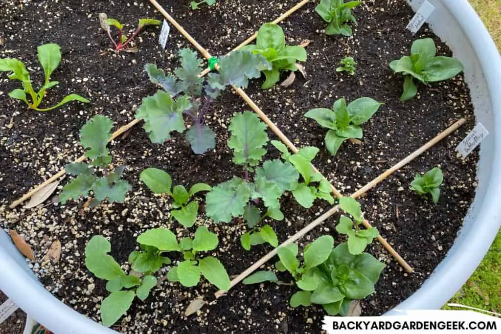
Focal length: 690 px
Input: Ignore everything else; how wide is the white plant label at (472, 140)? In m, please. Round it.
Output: 0.02
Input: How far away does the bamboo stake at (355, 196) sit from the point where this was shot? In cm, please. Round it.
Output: 94
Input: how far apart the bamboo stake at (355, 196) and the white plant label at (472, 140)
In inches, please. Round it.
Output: 7
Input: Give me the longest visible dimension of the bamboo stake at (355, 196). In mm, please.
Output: 411
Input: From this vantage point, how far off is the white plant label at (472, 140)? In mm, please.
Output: 954
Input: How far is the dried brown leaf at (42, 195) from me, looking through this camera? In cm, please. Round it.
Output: 91
